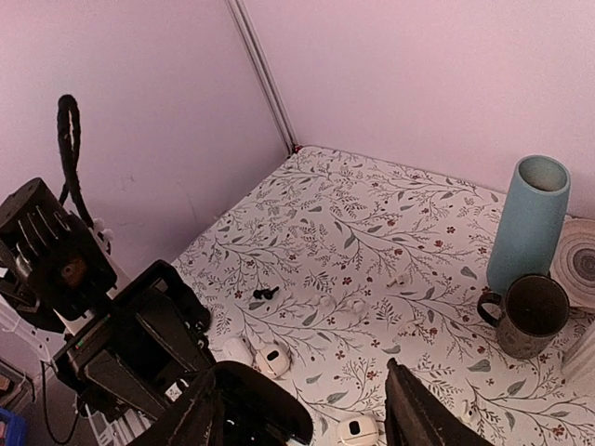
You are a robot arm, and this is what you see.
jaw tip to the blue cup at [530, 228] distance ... 33.5 cm
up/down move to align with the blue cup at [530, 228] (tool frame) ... down 4.6 cm
